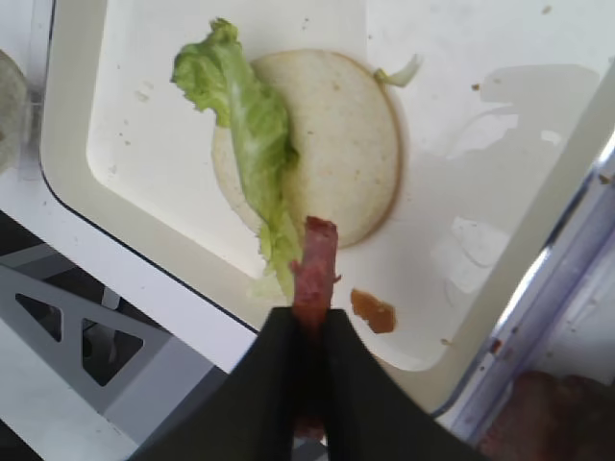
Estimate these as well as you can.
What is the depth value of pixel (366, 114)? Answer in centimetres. I'd estimate 19.2 centimetres.
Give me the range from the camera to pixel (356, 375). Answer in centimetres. About 8.5 centimetres from the camera.
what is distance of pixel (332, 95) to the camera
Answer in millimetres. Approximately 196 millimetres.
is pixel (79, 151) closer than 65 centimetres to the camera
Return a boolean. true
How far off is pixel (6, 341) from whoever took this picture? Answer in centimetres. That's 39.8 centimetres.
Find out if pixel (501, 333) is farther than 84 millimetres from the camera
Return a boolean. true
